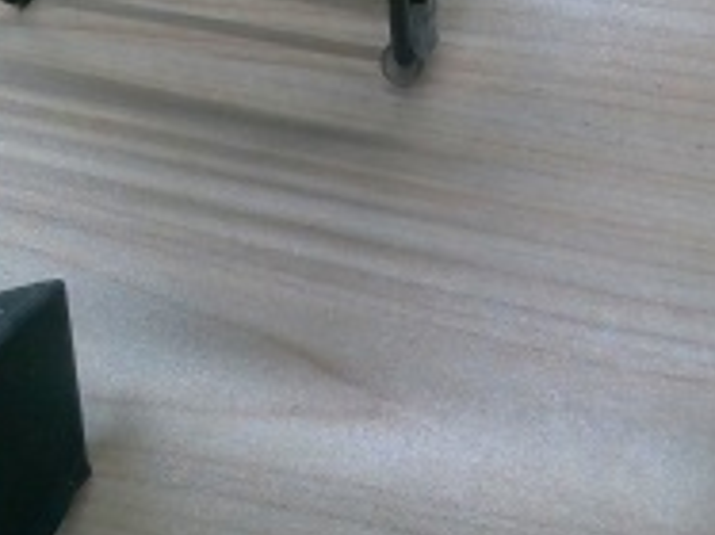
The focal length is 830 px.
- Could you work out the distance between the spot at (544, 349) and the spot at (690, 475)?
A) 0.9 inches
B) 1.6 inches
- A
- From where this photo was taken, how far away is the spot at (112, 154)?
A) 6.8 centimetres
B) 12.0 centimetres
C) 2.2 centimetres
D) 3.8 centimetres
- B
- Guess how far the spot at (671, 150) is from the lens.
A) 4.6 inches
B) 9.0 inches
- A
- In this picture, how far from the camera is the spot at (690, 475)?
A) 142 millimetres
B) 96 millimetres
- B
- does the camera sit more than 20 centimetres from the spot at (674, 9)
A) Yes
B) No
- B
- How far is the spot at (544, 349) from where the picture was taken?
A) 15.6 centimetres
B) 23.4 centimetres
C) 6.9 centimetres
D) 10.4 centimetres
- D
